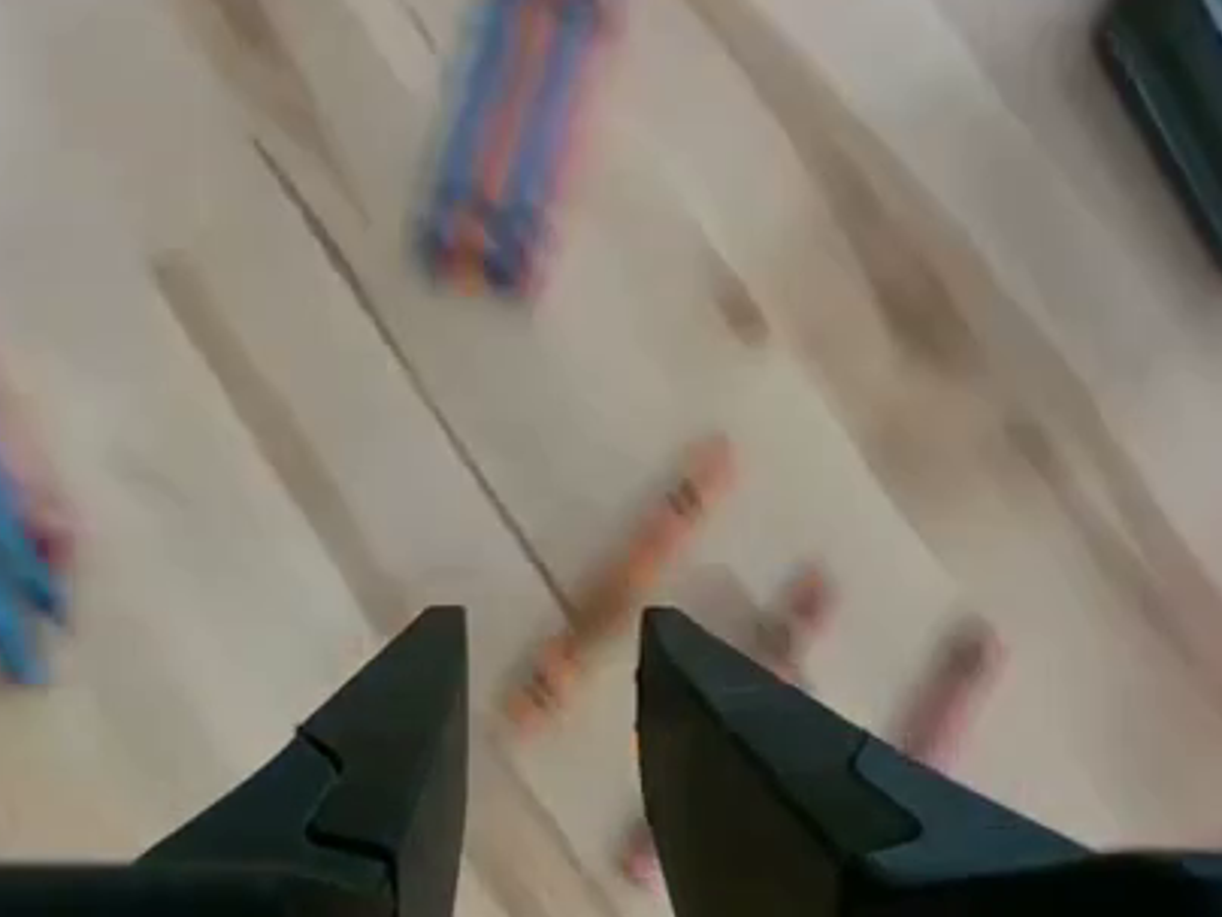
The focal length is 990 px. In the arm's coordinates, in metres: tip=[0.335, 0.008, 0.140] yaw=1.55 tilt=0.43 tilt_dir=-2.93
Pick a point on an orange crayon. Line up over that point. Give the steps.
Orange crayon: at (621, 579)
Spot straight below the gripper: (579, 605)
Error right in the image ≈ 0.011 m
Error up in the image ≈ 0.006 m
Image right, in the arm's axes = (cos(yaw), sin(yaw)) = (cos(1.55), sin(1.55)) = (0.021, 1.000)
Image up, in the arm's axes = (-sin(yaw), cos(yaw)) = (-1.000, 0.021)
Move = error right × image right + error up × image up = 0.011 × (0.021, 1.000) + 0.006 × (-1.000, 0.021) = (-0.006, 0.011) m
New position = tip + move = (0.335, 0.008) + (-0.006, 0.011) = (0.329, 0.019) m
Distance to move = √((-0.006)² + 0.011²) = 0.013 m
Already lined up (within 0.02 m)? 0.013 < 0.02, so yes
